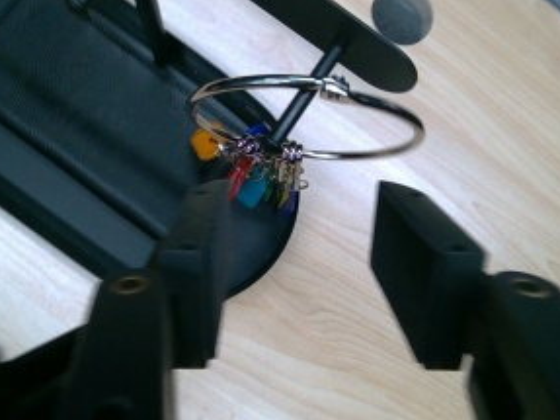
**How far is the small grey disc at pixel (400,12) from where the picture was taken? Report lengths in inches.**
13.0 inches

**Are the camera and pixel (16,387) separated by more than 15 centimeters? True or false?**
False

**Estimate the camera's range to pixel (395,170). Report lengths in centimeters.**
32.5 centimeters

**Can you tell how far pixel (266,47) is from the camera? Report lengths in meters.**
0.313 meters

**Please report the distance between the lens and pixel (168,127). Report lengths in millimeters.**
301 millimeters

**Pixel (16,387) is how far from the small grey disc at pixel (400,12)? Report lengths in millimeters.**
349 millimeters

